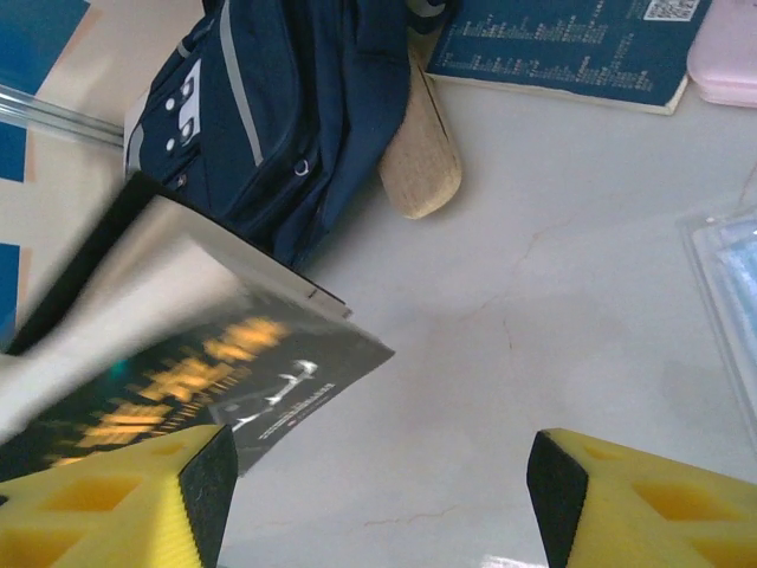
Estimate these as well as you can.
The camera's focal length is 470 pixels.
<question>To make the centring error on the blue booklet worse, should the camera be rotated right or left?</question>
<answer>left</answer>
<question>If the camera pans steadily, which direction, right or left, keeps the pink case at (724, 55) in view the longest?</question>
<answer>right</answer>
